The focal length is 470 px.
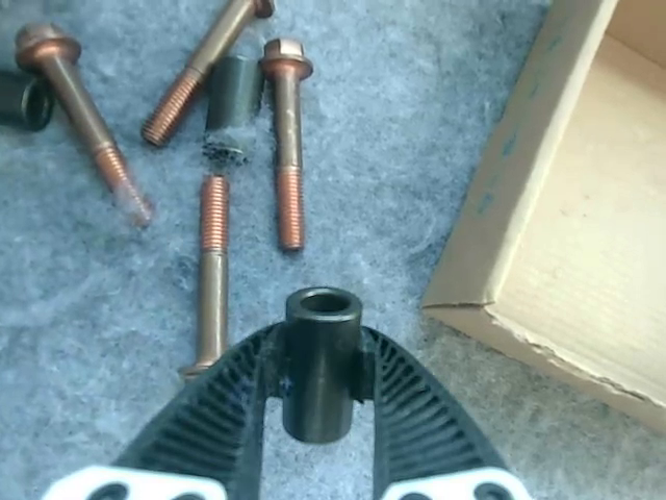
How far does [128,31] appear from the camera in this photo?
0.566 ft

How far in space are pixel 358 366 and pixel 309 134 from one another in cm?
9.9

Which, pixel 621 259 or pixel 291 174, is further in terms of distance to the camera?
pixel 621 259

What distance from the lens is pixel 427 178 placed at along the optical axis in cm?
18.6

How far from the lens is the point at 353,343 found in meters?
0.111

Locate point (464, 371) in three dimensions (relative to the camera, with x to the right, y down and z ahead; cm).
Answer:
(4.5, 4.5, 17.6)

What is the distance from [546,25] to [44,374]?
22.7 cm

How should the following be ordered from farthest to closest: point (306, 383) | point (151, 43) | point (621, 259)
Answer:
point (621, 259)
point (151, 43)
point (306, 383)

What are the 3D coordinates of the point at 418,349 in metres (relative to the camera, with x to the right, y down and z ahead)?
(0.027, 0.037, 0.174)

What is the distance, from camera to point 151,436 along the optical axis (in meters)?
0.082

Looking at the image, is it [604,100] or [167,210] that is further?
[604,100]

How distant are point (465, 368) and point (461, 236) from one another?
0.165 feet

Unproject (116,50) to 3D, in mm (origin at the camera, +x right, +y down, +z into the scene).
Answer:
(-83, -72, 170)

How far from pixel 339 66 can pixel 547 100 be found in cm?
8.0

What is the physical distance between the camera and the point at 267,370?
0.107 metres

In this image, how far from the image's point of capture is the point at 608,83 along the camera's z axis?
0.679ft

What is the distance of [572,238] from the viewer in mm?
192

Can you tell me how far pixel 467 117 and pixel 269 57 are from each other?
83 mm

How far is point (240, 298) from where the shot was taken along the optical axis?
0.165 metres

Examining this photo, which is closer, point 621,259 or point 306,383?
point 306,383

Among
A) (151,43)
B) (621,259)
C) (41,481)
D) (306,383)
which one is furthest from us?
(621,259)

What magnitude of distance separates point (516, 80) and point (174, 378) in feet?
0.587

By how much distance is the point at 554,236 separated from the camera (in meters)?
0.190
